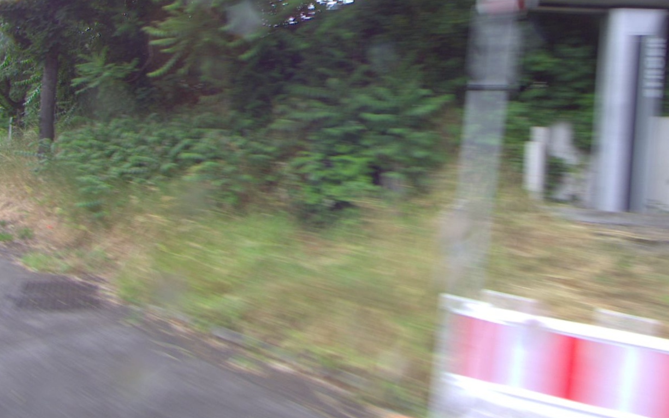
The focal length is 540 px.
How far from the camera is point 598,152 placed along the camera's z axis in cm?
719

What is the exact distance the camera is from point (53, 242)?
8.25 metres

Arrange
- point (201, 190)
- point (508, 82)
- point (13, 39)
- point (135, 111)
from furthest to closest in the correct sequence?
point (13, 39), point (135, 111), point (201, 190), point (508, 82)

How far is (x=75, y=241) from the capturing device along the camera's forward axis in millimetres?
8038

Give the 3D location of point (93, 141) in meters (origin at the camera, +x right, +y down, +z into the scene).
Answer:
(-4.29, -1.16, 9.78)

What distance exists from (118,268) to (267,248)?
2.69 meters

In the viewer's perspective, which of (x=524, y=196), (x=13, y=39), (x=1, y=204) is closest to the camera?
(x=524, y=196)

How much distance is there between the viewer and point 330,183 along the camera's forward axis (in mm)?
7656

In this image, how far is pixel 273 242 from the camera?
630 cm

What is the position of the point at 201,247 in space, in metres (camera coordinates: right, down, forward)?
(-1.42, 0.40, 5.85)

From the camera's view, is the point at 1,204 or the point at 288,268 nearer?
the point at 288,268

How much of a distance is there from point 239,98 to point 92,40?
970cm

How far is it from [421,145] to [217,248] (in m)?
3.06

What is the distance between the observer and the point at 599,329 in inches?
172

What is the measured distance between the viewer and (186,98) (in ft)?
41.5

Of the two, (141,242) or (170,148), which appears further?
(170,148)

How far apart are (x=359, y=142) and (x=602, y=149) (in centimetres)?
327

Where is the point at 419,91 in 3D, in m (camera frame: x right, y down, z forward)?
(1.19, -1.59, 7.55)

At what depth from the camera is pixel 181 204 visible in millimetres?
7373

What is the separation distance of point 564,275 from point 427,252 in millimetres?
1690

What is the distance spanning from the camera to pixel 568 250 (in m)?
5.78

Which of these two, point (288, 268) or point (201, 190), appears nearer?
point (288, 268)

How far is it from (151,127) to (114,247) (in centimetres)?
357
